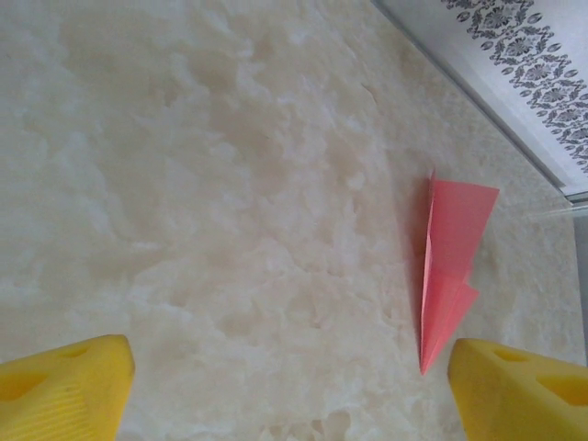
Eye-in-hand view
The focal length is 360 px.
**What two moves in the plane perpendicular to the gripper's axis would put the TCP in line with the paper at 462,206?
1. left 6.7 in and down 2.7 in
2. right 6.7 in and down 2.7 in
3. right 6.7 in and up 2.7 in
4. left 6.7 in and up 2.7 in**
2

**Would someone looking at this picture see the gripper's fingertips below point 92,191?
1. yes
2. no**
1

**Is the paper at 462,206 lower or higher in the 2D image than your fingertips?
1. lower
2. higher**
2

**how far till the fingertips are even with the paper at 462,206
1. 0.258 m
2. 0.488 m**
1

